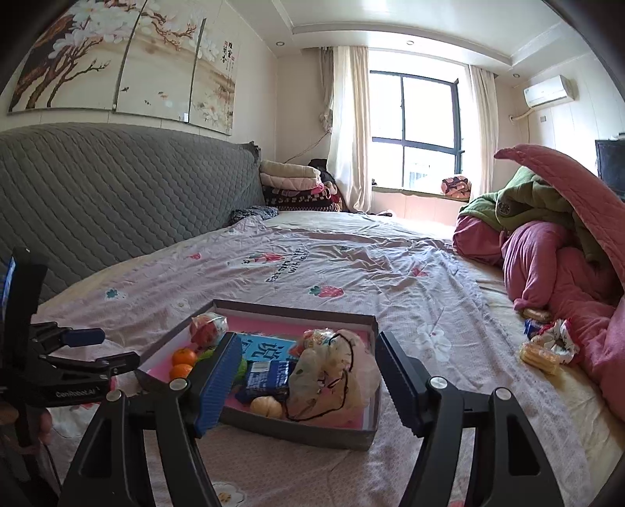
| the box at (302,432) camera range (centimeters) | 18 |
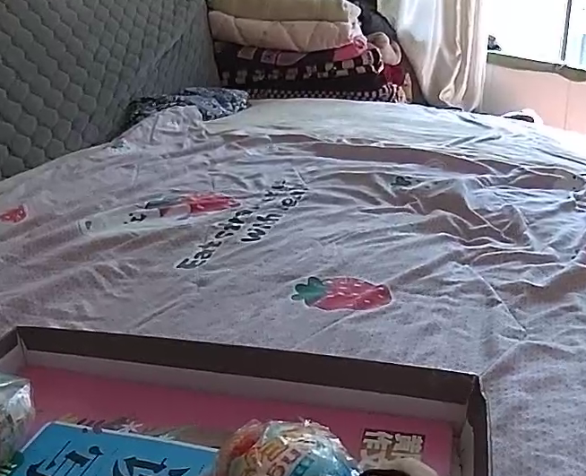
| the spot at (72,56) camera range (centimeters) | 117 |
